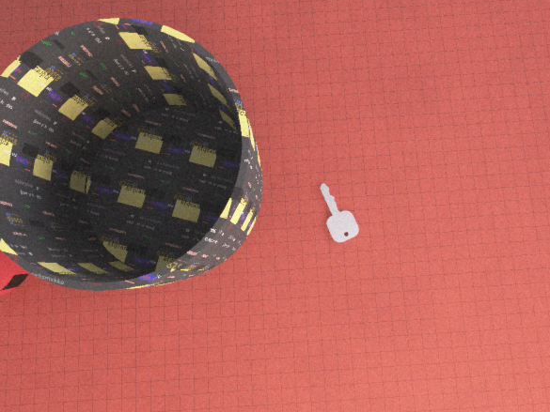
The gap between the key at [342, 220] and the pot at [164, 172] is 5.2 centimetres.
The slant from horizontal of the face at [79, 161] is 86°.
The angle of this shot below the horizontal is 81°.
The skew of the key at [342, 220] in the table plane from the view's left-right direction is 67°.
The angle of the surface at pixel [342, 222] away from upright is 90°.
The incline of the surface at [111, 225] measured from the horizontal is 0°.
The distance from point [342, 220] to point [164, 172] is 16.7 centimetres.
